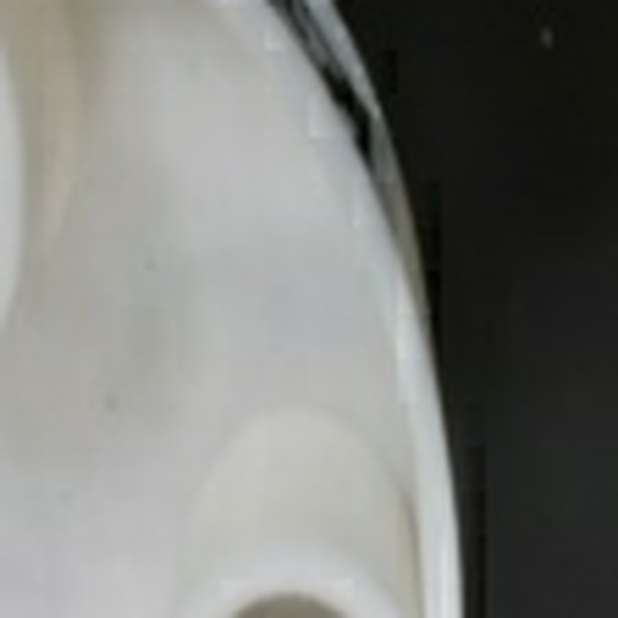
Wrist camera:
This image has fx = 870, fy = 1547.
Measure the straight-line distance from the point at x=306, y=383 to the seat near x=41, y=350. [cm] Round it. 3
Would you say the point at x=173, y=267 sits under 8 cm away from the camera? no
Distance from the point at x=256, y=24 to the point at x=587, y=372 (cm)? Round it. 6
